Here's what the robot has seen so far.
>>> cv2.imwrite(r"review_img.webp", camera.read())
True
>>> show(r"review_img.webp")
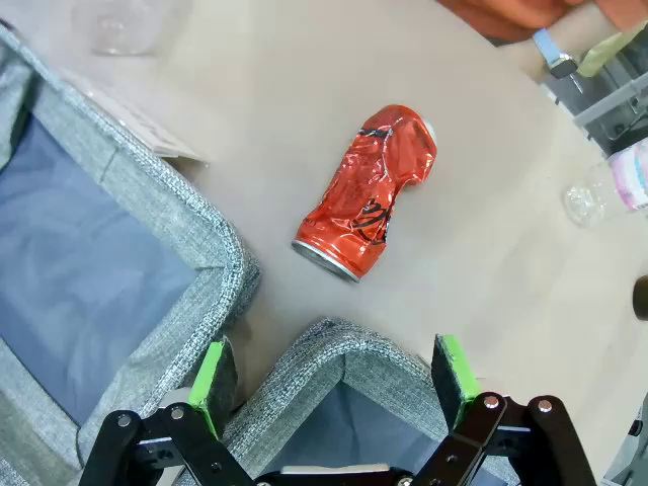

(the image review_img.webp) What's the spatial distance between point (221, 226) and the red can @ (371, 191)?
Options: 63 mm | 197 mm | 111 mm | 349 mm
111 mm
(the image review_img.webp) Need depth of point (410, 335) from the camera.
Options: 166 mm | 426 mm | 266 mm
266 mm
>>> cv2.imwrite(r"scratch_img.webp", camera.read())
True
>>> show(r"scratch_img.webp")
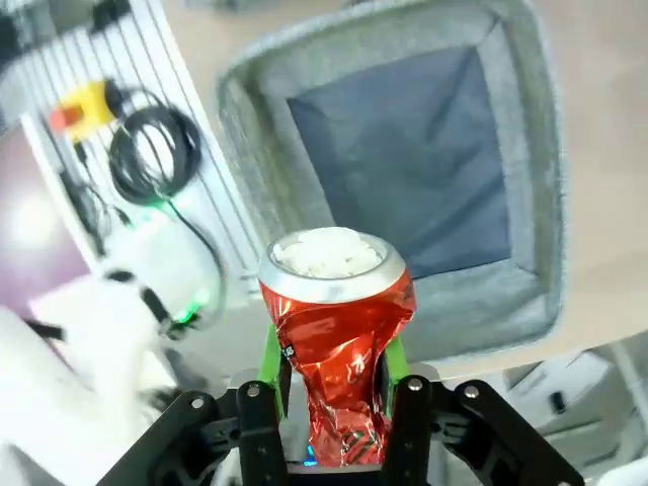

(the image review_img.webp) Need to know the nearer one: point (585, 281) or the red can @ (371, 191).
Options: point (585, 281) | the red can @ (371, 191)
the red can @ (371, 191)
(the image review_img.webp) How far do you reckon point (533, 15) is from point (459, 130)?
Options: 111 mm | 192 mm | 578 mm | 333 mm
192 mm
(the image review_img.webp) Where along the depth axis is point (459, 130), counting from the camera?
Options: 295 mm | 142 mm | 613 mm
295 mm
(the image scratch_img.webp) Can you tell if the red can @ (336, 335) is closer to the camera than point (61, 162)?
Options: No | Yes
Yes
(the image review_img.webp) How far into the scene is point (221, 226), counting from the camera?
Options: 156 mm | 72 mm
156 mm
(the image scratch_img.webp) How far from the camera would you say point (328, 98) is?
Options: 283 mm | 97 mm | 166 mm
283 mm
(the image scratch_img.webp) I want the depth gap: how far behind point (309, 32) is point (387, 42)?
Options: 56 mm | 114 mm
56 mm
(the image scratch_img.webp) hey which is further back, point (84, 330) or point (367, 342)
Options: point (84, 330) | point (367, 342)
point (84, 330)
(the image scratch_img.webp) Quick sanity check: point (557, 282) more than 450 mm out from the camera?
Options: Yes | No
No
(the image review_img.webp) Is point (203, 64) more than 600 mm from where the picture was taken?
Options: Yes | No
No
